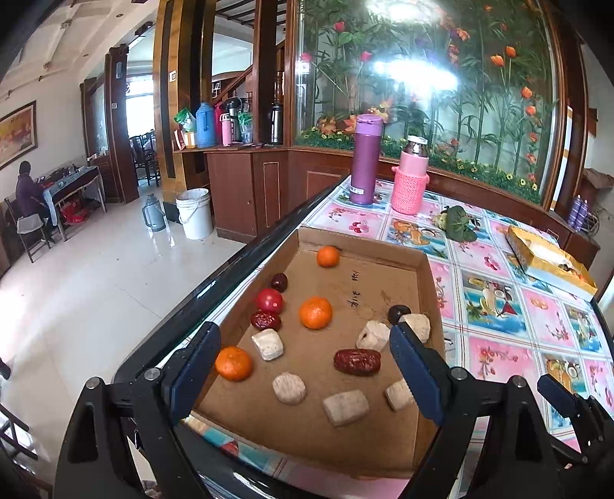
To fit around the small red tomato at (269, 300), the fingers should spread 30 millimeters.
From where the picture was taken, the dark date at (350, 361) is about 195 millimeters away.
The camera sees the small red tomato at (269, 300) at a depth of 253 millimeters.
